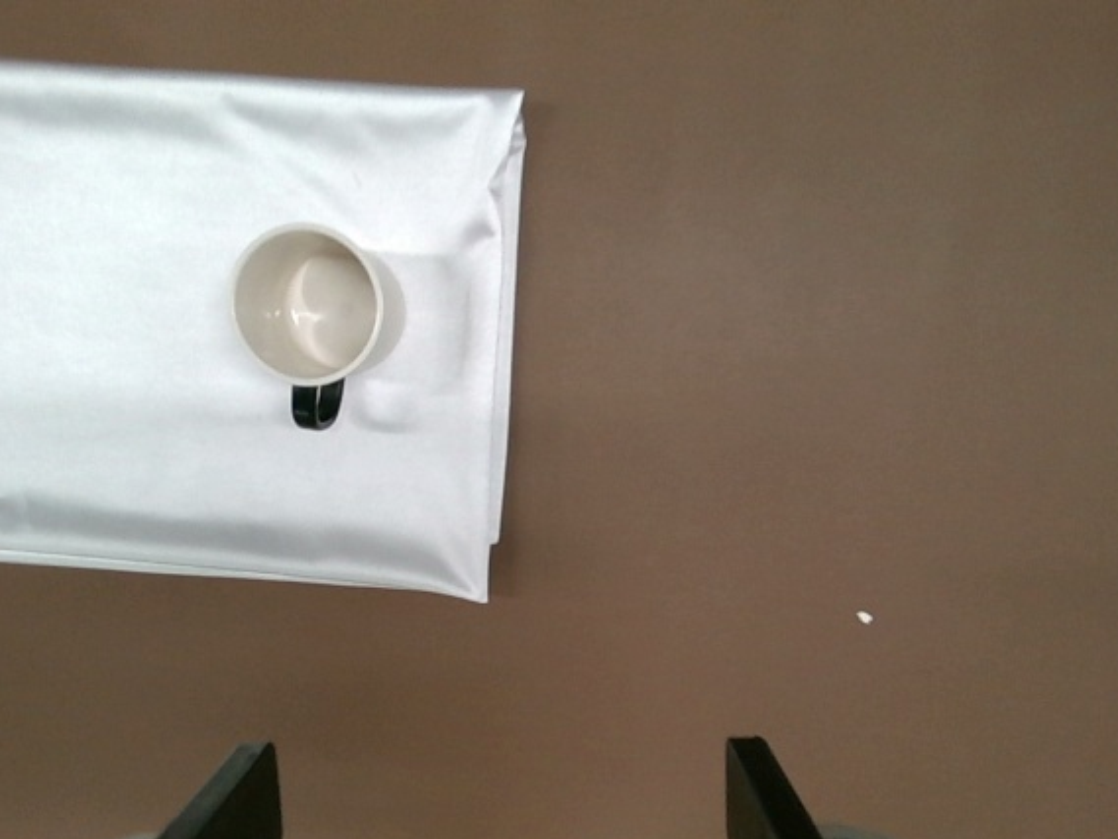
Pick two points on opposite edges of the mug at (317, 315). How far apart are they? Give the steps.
True span ≈ 10.9 cm
Opposite edges: (264, 233), (353, 370)
Span in pixels = √((353 - 264)² + (370 - 233)²) = 163 px
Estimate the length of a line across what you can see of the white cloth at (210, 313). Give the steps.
True span ≈ 34.6 cm
Opposite edges: (195, 572), (224, 77)
Span in pixels = √((224 - 195)² + (572 - 77)²) = 496 px
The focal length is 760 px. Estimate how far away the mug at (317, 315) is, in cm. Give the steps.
Distance from the camera = focal length × true span / span in pixels = 760 × 10.9 / 163 = 50.8 cm
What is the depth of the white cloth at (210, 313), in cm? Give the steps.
Distance from the camera = focal length × true span / span in pixels = 760 × 34.6 / 496 = 53.0 cm
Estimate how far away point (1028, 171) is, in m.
0.506
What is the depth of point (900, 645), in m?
0.562
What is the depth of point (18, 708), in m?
0.593
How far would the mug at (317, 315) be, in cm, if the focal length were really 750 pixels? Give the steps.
Distance from the camera = focal length × true span / span in pixels = 750 × 10.9 / 163 = 50.2 cm
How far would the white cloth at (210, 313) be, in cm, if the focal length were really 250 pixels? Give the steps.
Distance from the camera = focal length × true span / span in pixels = 250 × 34.6 / 496 = 17.4 cm
